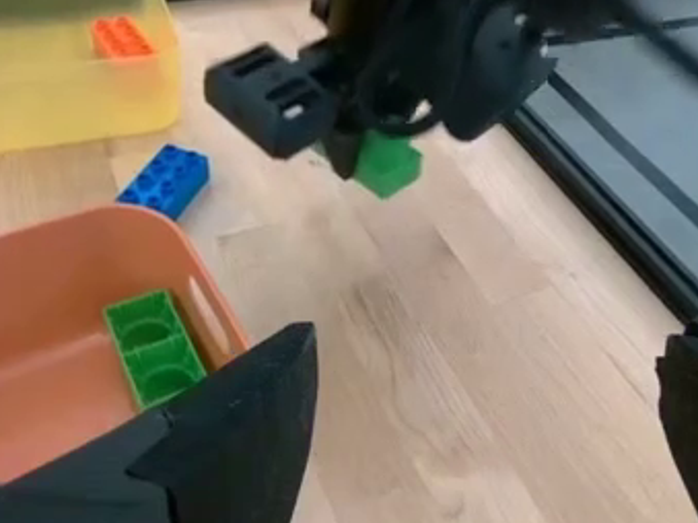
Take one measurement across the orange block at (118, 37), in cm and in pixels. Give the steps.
Physical size ≈ 3.9 cm
Edges: (92, 40), (143, 35)
Size in pixels = sqrt((143 - 92)^2 + (40 - 35)^2) = 51 px
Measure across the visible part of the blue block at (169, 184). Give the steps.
Physical size ≈ 3.4 cm
Edges: (147, 165), (188, 202)
Size in pixels = sqrt((188 - 147)^2 + (202 - 165)^2) = 55 px
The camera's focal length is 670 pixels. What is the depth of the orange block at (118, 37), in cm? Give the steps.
Depth = focal length * physical size / size in pixels = 670 * 3.9 / 51 = 51.2 cm
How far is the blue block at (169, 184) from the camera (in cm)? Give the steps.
Depth = focal length * physical size / size in pixels = 670 * 3.4 / 55 = 41.4 cm
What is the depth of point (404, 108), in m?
0.32
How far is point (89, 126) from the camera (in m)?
0.45
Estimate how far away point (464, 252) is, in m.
0.44
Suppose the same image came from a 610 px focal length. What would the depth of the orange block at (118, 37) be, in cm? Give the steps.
Depth = focal length * physical size / size in pixels = 610 * 3.9 / 51 = 46.6 cm
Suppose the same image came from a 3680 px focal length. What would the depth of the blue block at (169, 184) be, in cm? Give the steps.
Depth = focal length * physical size / size in pixels = 3680 * 3.4 / 55 = 227.5 cm
